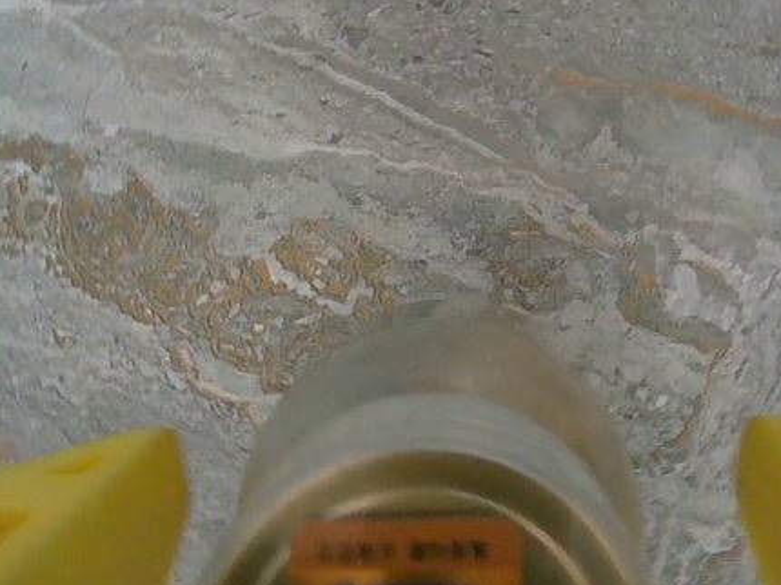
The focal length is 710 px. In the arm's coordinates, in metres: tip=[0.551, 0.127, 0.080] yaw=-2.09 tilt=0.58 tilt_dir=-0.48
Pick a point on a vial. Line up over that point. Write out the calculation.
Vial: at (433, 469)
Spot straight below the gripper: (460, 456)
Offset right in the picture ≈ -0.001 m
Offset up in the picture ≈ 0.008 m
Picture right, in the arm's axes = (cos(yaw), sin(yaw)) = (cos(-2.09), sin(-2.09)) = (-0.496, -0.868)
Picture up, in the arm's axes = (-sin(yaw), cos(yaw)) = (0.868, -0.496)
Move = offset right · picture right + offset up · picture up = -0.001 · (-0.496, -0.868) + 0.008 · (0.868, -0.496) = (0.007, -0.003) m
Target = tip + move = (0.551, 0.127) + (0.007, -0.003) = (0.558, 0.124) m
Length of the move = √(0.007² + (-0.003)²) = 0.008 m
Already lined up (within 0.02 m)? 0.008 < 0.02, so yes
